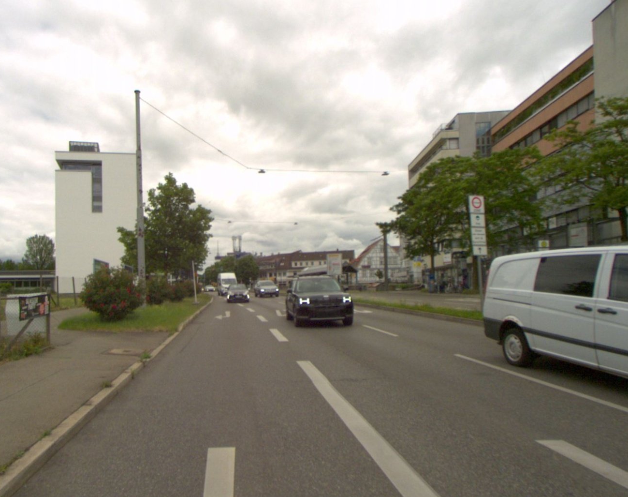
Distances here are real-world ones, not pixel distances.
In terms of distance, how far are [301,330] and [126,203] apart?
65965mm

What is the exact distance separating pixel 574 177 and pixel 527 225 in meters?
9.60

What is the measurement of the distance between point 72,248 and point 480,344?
2864 inches

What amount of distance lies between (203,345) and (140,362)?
2867 mm

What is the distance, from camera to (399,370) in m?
8.04

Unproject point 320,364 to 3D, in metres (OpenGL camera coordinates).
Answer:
(0.05, -2.29, -8.67)

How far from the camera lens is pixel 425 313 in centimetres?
1792

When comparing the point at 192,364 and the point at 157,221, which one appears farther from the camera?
the point at 157,221

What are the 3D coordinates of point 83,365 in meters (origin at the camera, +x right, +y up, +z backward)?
(-4.55, -2.28, -7.78)

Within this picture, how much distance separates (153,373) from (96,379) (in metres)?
1.23

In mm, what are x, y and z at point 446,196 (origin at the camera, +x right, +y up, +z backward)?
(10616, 4229, -40746)

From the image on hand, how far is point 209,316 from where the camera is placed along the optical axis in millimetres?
20463

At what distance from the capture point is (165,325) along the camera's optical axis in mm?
14304

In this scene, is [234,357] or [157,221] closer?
[234,357]

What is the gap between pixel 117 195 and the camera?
70.8 meters

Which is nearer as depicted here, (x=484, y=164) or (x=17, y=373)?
(x=17, y=373)

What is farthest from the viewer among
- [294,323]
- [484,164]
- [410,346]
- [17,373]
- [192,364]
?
[484,164]

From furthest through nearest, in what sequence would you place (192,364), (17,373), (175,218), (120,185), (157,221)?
(120,185), (175,218), (157,221), (192,364), (17,373)

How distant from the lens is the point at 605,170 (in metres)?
35.9

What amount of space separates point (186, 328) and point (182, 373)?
7309mm

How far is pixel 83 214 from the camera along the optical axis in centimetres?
6844

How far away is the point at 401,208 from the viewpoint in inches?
1917

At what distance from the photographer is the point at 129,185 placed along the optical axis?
71.7 meters
